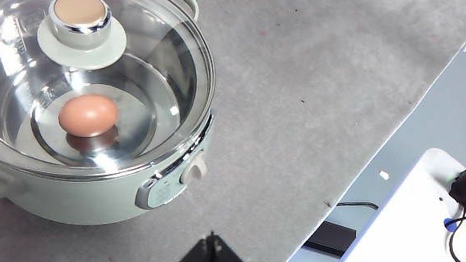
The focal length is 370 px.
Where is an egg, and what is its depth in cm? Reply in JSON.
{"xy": [87, 115], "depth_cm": 39.6}
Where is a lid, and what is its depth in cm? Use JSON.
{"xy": [37, 71], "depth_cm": 39.9}
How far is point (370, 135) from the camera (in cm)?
54.8
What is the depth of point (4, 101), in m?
0.36
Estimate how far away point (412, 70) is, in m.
0.62
